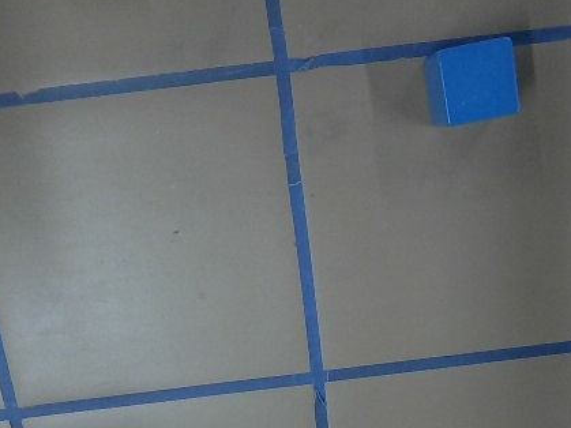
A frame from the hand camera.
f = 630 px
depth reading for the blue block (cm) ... 41.4
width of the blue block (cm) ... 5.8
